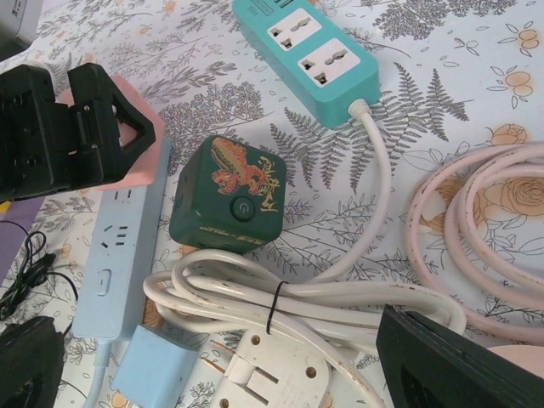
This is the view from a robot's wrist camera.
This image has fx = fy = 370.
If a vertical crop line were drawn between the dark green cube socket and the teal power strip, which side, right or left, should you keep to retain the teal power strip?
right
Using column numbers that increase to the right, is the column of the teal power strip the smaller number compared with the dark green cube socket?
no
